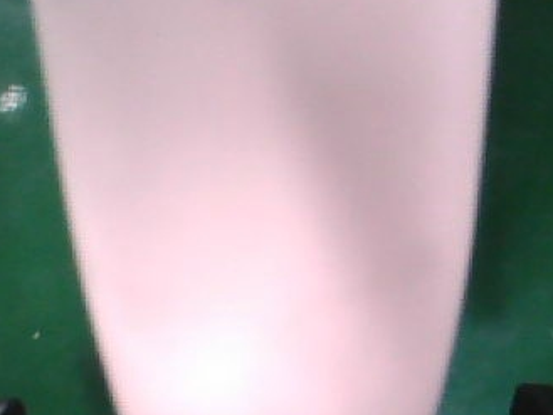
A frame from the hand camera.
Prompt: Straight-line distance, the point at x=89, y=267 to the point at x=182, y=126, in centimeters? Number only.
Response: 2.2

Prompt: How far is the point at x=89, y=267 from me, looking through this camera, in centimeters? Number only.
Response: 9.6

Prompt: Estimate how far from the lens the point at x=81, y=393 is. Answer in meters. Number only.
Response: 0.154

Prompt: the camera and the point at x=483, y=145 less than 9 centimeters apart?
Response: Nope.

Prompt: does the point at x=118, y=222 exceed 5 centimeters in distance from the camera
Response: Yep.

